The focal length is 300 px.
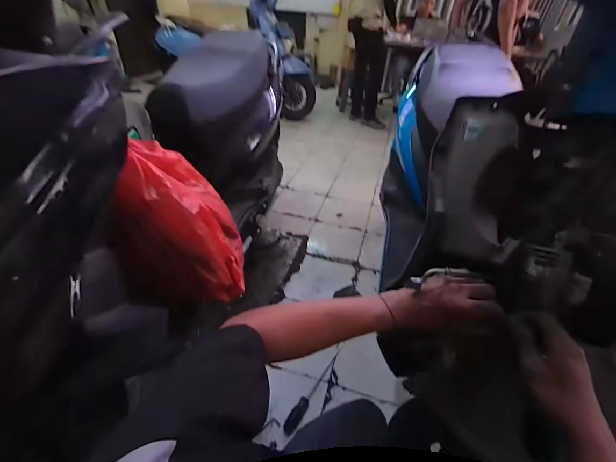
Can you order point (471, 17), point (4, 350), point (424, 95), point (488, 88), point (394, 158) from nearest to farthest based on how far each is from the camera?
point (4, 350), point (488, 88), point (424, 95), point (394, 158), point (471, 17)

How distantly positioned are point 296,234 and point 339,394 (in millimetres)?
843

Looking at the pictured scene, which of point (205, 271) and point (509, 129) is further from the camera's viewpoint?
point (205, 271)

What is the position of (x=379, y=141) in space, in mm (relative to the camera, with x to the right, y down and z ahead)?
(619, -772, 2576)

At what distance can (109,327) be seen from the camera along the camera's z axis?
0.495 metres

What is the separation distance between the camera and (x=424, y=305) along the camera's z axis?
426 mm

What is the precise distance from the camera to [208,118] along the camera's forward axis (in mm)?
975

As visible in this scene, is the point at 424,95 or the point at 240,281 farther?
the point at 424,95

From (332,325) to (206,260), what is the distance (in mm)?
305

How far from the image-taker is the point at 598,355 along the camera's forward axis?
0.408m

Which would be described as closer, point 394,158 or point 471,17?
point 394,158

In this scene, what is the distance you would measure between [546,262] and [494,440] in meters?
0.260

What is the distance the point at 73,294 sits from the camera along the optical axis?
0.408 meters

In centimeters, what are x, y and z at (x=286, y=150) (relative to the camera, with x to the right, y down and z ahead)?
(-17.7, -67.6, 249.6)

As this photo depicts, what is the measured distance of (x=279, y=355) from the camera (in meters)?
0.461

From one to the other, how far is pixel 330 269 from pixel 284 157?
1245 mm

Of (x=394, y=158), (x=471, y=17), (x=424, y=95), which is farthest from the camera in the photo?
(x=471, y=17)

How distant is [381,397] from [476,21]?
8.102 ft

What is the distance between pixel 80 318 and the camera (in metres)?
0.446

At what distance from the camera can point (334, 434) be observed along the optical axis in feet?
2.495

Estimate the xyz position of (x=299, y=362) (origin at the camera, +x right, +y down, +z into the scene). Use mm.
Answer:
(-29, 461, 1047)

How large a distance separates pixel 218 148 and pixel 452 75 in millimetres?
830

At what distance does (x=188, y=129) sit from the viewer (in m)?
0.915
